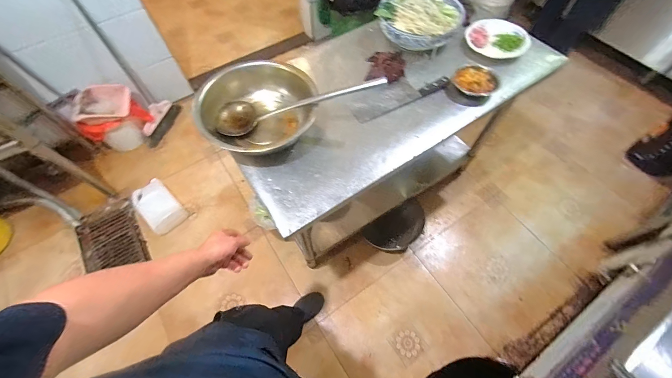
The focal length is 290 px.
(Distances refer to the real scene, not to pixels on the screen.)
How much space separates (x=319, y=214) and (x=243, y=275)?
2.958 feet

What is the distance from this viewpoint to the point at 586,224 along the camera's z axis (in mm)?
1757

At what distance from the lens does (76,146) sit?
1678 millimetres

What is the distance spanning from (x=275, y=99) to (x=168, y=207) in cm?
101.7

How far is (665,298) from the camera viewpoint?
2.404 ft

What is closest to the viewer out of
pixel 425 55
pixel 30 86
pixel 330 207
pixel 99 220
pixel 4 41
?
pixel 330 207

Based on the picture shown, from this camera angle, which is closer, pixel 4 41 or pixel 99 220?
pixel 4 41

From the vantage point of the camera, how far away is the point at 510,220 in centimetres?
166.1

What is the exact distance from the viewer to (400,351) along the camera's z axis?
1.344 metres

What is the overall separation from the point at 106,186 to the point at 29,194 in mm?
451

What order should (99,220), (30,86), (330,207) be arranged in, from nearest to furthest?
(330,207)
(30,86)
(99,220)

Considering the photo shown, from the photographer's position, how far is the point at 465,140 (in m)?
1.571

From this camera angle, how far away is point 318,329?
138.1cm

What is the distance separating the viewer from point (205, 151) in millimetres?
1831

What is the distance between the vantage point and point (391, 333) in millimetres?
1392

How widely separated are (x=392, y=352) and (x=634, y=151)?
89.12 inches

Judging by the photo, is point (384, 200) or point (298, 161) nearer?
point (298, 161)

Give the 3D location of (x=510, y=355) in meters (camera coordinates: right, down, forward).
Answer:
(0.814, 0.774, 1.342)

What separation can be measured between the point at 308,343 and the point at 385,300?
42.9 centimetres

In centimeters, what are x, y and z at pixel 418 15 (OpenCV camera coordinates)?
(27.7, -58.4, 97.1)

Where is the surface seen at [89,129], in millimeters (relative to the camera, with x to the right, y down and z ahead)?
(-1342, -324, 1573)

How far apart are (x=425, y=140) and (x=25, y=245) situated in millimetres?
2120

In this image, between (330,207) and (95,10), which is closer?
(330,207)
